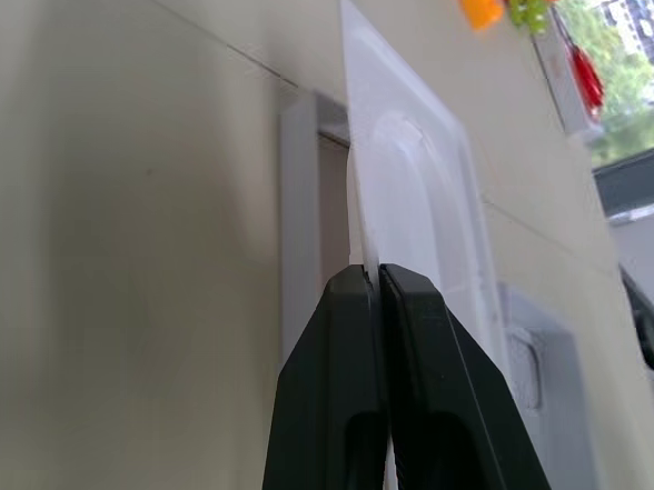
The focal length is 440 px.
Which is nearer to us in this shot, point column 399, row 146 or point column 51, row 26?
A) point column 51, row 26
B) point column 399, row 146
A
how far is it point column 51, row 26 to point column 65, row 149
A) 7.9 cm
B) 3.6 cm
B
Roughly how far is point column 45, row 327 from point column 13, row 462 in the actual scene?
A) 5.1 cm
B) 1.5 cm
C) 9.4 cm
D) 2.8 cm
D
